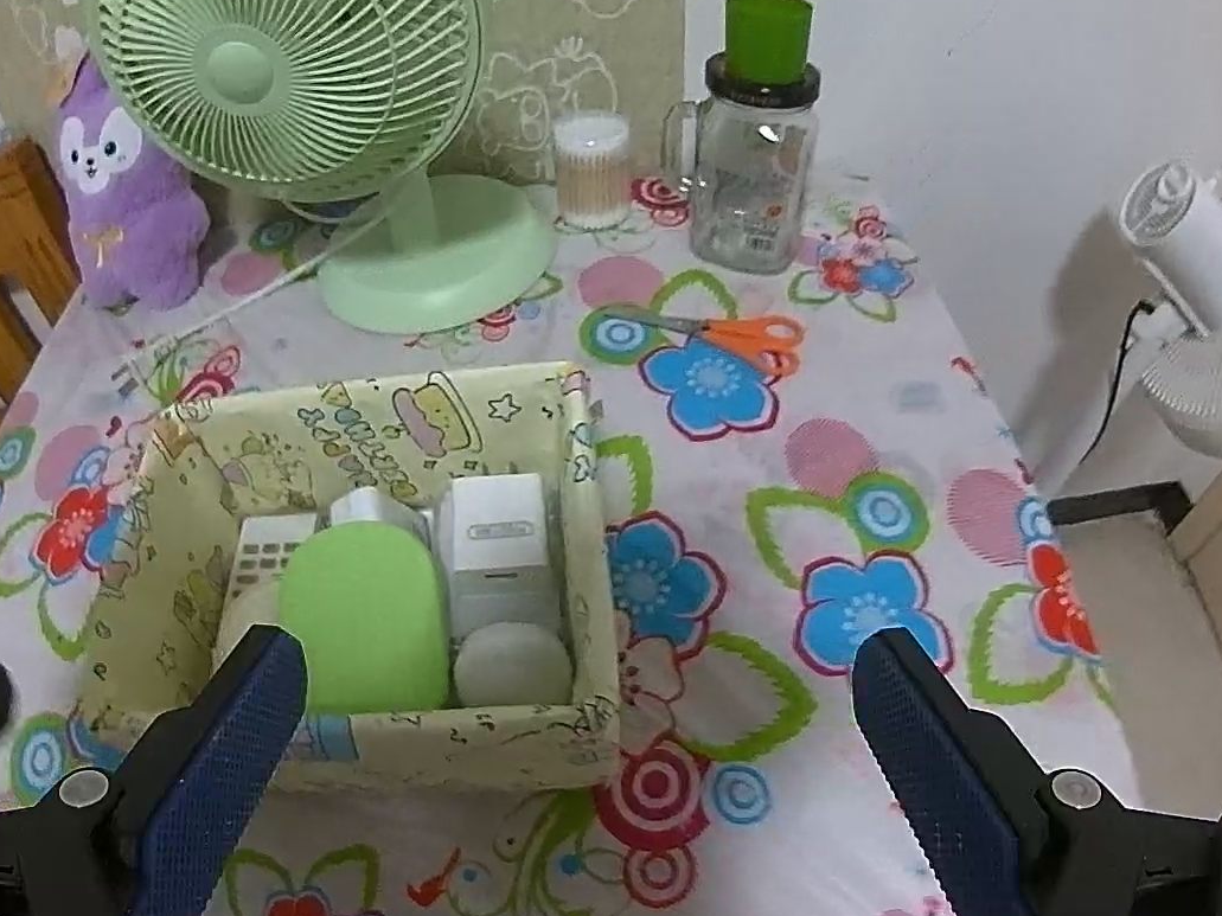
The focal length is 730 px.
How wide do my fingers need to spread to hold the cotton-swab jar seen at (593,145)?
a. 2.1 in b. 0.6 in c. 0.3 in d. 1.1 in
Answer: a
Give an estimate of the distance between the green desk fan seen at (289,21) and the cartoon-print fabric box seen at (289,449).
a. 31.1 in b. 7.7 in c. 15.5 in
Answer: b
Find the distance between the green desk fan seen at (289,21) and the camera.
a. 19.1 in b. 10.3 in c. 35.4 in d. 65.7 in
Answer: b
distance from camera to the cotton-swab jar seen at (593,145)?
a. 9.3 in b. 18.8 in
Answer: b
